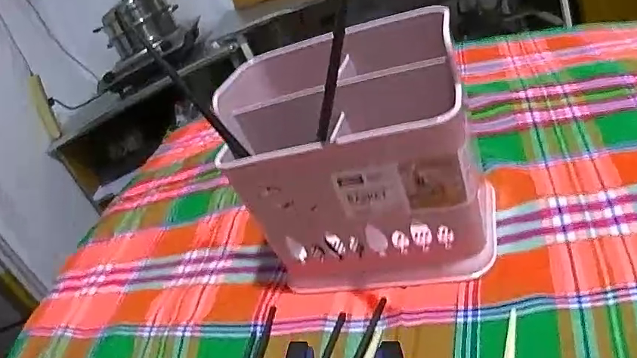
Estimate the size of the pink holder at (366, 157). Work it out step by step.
Real span ≈ 17.2 cm
Edges: (319, 37), (381, 286)
Apparent span = √((381 - 319)² + (286 - 37)²) = 257 px
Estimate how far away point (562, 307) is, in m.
0.233
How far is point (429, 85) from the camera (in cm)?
24.8
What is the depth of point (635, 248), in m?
0.237
